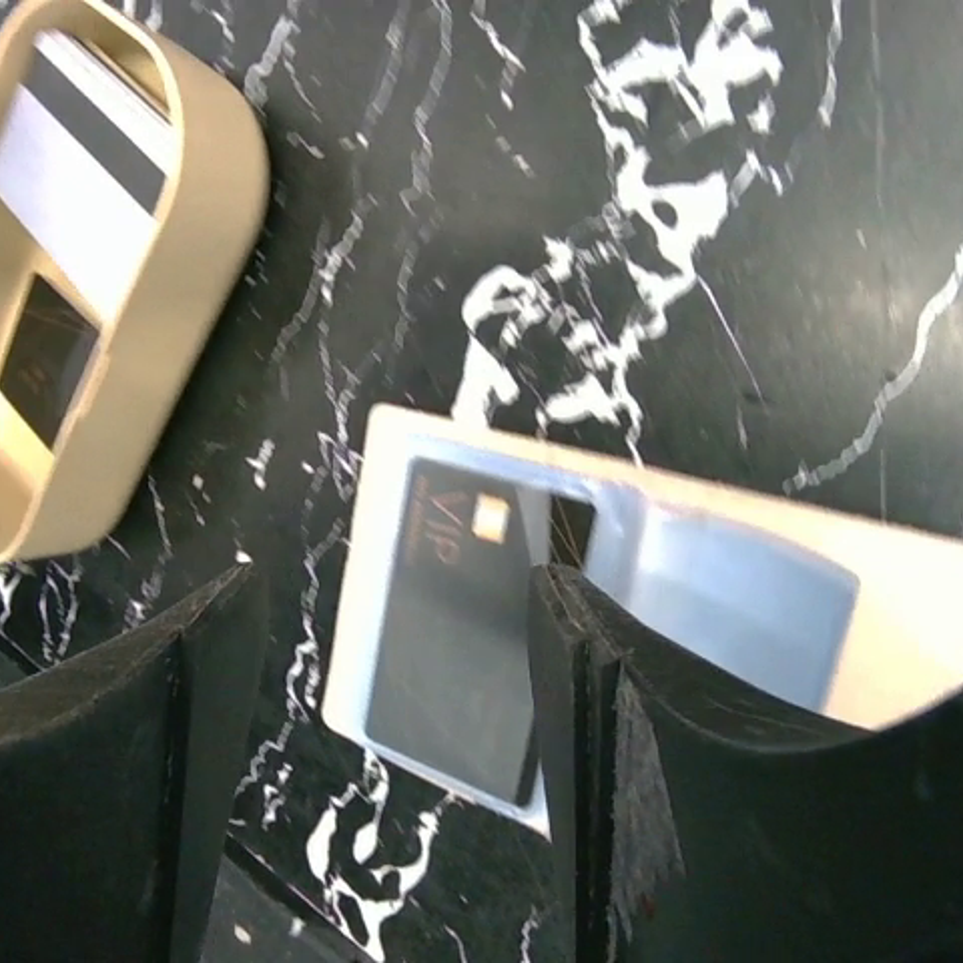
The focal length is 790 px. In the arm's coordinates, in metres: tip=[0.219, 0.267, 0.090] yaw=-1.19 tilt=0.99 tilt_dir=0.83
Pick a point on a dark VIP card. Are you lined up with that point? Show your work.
Dark VIP card: pixel (452, 673)
Where the gripper would land, going straight down: (532, 549)
Error right in the picture ≈ -0.024 m
Error up in the picture ≈ -0.036 m
Picture right, in the arm's axes = (cos(yaw), sin(yaw)) = (cos(-1.19), sin(-1.19)) = (0.372, -0.928)
Picture up, in the arm's axes = (-sin(yaw), cos(yaw)) = (0.928, 0.372)
Move = error right × picture right + error up × picture up = -0.024 × (0.372, -0.928) + (-0.036) × (0.928, 0.372) = (-0.042, 0.009) m
Target = tip + move = (0.219, 0.267) + (-0.042, 0.009) = (0.177, 0.276) m
Length of the move = √((-0.042)² + 0.009²) = 0.043 m
Lined up (within 0.02 m)? 0.043 ≥ 0.02, so no
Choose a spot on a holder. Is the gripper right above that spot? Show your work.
Holder: pixel (7, 492)
Where the gripper would land, going straight down: (532, 549)
Error right in the picture ≈ -0.227 m
Error up in the picture ≈ 0.010 m
Picture right, in the arm's axes = (cos(yaw), sin(yaw)) = (cos(-1.19), sin(-1.19)) = (0.372, -0.928)
Picture up, in the arm's axes = (-sin(yaw), cos(yaw)) = (0.928, 0.372)
Move = error right × picture right + error up × picture up = -0.227 × (0.372, -0.928) + 0.010 × (0.928, 0.372) = (-0.075, 0.214) m
Target = tip + move = (0.219, 0.267) + (-0.075, 0.214) = (0.144, 0.481) m
Length of the move = √((-0.075)² + 0.214²) = 0.227 m
Lined up (within 0.02 m)? 0.227 ≥ 0.02, so no
